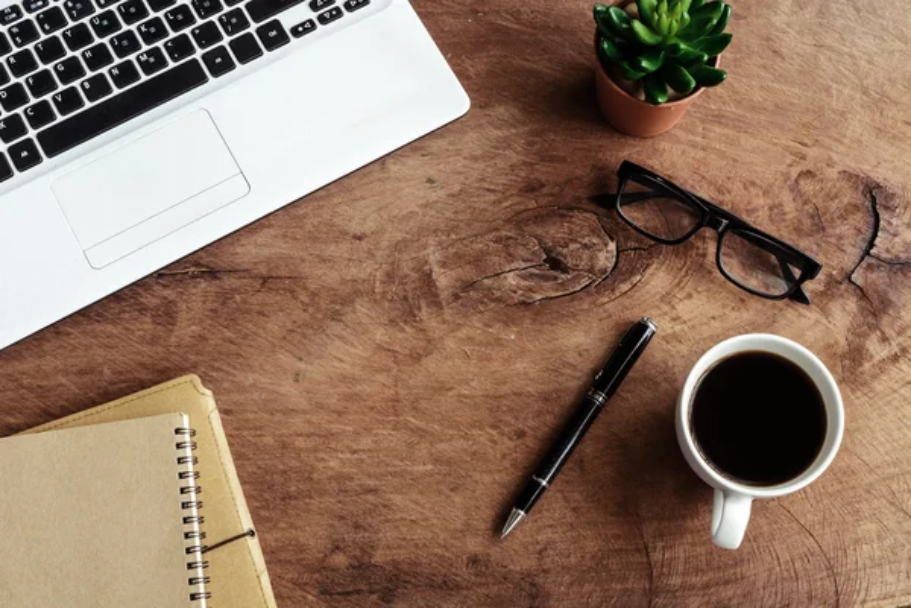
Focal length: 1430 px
1. What gripper opening do I need for the white ceramic mug? In cm, please. A rough figure will do. Use a full sentence.
The true width of the white ceramic mug is 9 centimeters.
2. gripper aperture needed for the black ballpoint pen located at (583, 417)? In cm, please. A rough figure will do. Use a full sentence.
The width across the black ballpoint pen located at (583, 417) works out to 1 centimeter.
3. With the gripper opened to 4 centimeters, will the coffee cup fit between the fingers? Return a boolean.
false
4. Which one is physically bigger: the black ballpoint pen located at (583, 417), or the black keyboard key located at (122, 107)? Use a full sentence.
Of the black ballpoint pen located at (583, 417) and the black keyboard key located at (122, 107), the object with the longer maximum extent is the black ballpoint pen.
